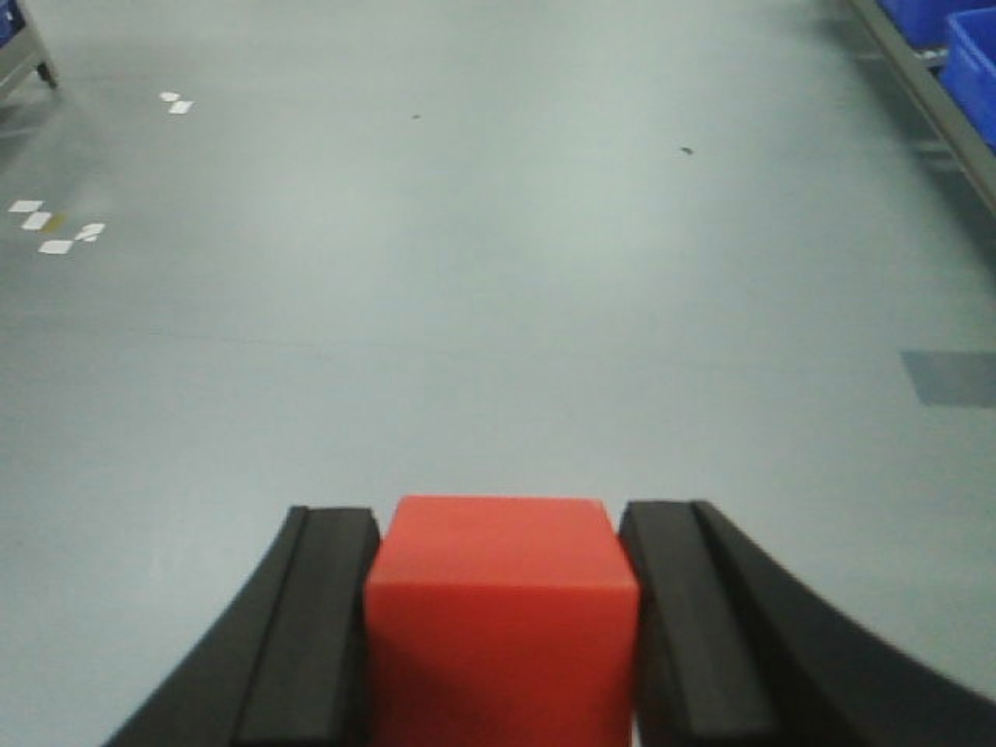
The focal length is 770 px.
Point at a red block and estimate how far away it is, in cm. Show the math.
Position in the image: (503, 599)
Edges: (368, 621), (635, 621)
Apparent span = 635 - 368 = 267 px
Physical span ~ 3.4 cm
Distance from the camera = focal length * physical span / apparent span = 770 * 3.4 / 267 = 9.8 cm
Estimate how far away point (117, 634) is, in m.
1.107
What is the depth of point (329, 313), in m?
1.600
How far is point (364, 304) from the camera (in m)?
1.631
